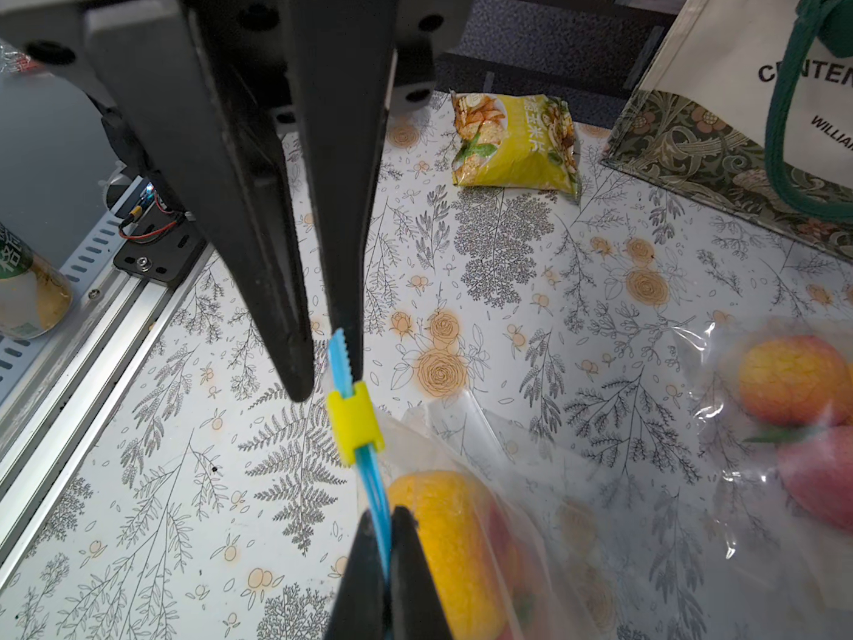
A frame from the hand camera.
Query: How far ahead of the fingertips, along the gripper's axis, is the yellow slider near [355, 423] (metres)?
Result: The yellow slider near [355, 423]: 0.006 m.
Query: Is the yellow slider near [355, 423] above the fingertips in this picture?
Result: Yes.
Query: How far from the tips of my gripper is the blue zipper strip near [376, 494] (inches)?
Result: I estimate 0.6 in.
